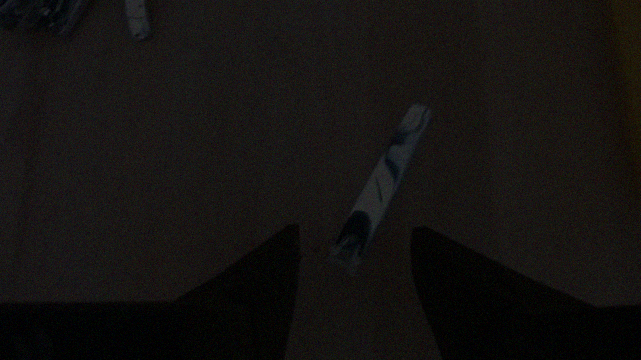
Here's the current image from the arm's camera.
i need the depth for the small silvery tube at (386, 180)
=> 13 cm
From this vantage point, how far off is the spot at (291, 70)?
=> 14 cm
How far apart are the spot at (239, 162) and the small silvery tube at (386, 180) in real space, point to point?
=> 6 cm
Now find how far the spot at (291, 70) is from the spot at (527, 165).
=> 11 cm
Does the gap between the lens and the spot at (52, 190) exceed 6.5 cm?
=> Yes
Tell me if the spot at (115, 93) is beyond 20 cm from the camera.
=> No
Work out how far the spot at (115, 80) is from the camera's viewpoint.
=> 14 cm
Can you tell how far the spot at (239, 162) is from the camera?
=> 14 cm
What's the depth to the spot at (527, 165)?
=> 14 cm
